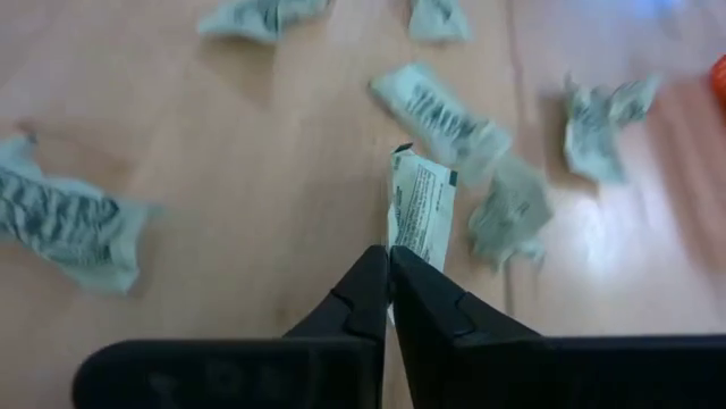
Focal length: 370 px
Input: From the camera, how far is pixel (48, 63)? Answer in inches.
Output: 4.5 in
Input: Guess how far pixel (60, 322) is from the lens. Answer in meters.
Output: 0.089 m
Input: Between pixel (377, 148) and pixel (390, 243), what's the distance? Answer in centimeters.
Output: 4.2 cm
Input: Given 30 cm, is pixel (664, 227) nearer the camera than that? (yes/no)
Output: yes
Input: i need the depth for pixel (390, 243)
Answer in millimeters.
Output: 118 mm
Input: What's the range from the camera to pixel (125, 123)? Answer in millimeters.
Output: 114 mm
